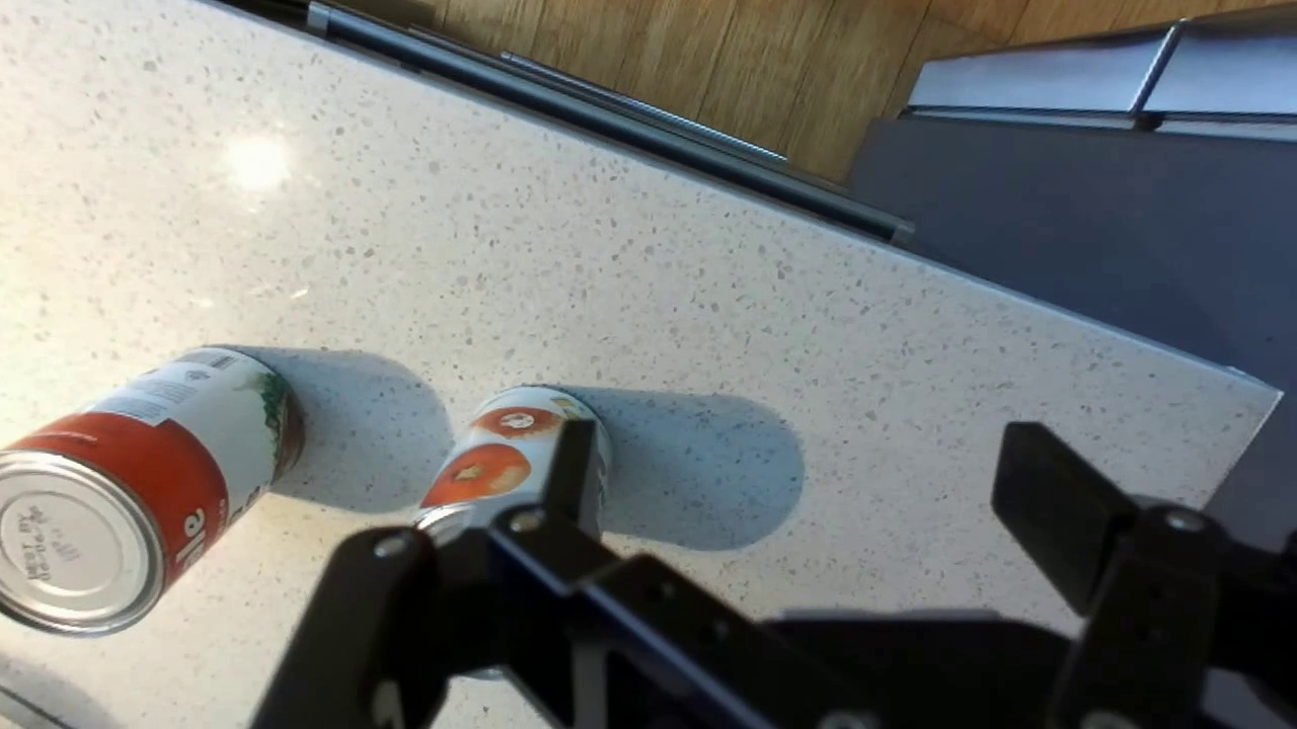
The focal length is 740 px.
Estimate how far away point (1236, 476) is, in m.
0.367
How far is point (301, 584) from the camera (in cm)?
39.2
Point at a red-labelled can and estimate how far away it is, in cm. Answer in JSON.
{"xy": [133, 479], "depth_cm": 25.4}
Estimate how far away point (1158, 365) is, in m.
0.350
